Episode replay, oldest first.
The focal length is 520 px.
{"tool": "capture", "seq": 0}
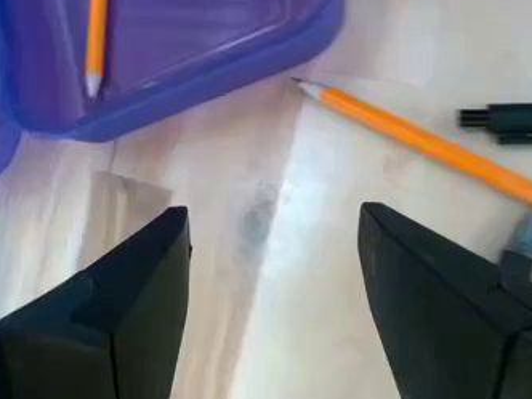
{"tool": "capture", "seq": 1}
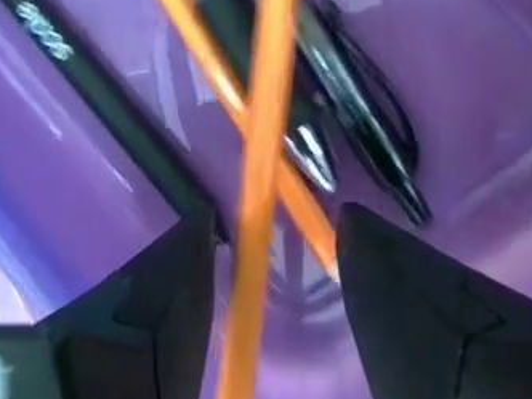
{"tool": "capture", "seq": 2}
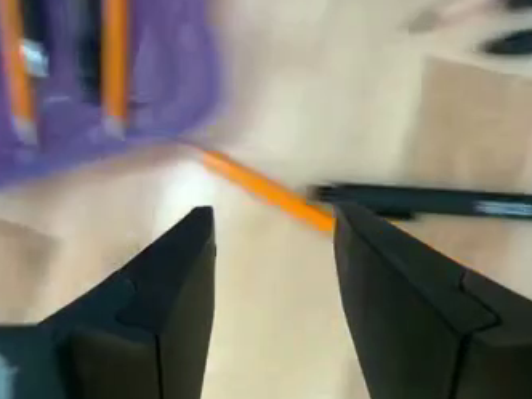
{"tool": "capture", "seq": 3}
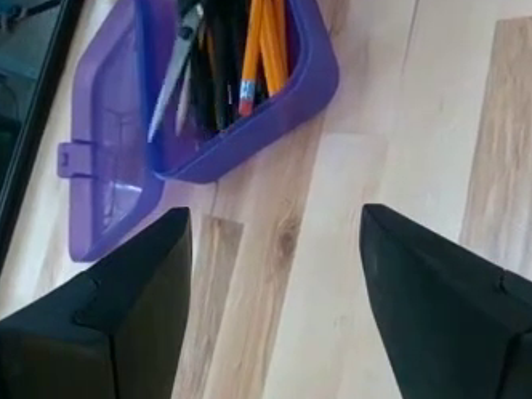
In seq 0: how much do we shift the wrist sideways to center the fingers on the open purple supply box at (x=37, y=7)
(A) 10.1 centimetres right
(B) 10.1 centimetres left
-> B
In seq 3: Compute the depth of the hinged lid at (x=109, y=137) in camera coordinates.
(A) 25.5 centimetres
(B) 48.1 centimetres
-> B
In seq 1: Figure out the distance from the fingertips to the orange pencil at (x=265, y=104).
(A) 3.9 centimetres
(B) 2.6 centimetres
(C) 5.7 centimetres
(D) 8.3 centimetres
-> B
